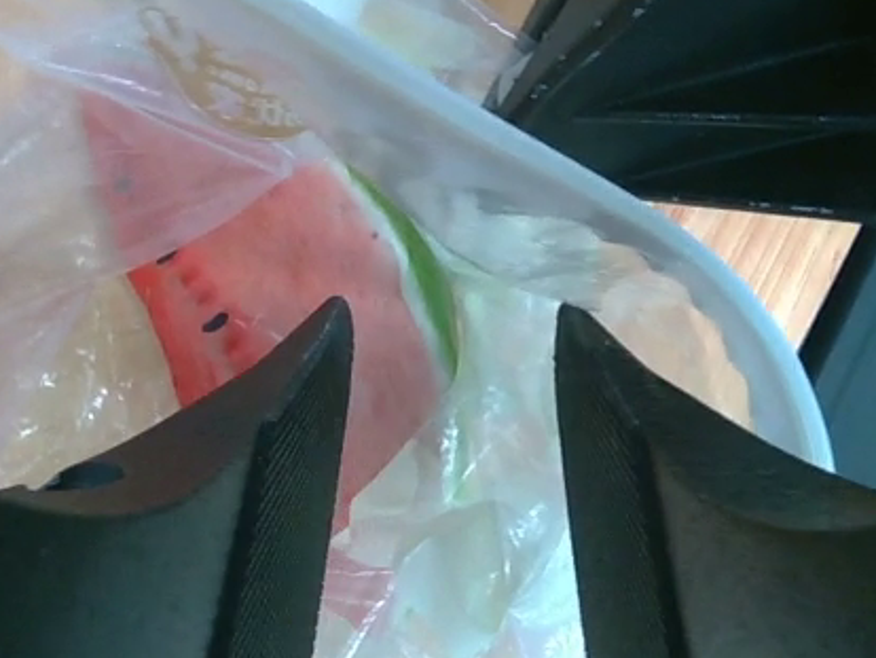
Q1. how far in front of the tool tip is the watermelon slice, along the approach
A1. ~2 cm

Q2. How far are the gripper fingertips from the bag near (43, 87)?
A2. ~10 cm

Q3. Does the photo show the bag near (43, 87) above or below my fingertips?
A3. Above

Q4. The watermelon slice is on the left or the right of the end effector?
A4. Left

